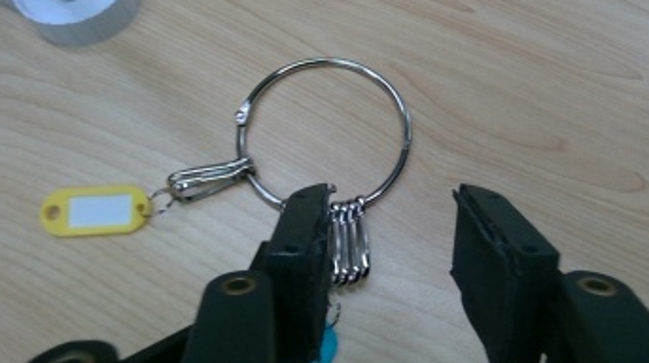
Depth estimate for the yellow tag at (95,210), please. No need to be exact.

7 inches.

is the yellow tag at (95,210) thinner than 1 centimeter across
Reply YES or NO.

NO.

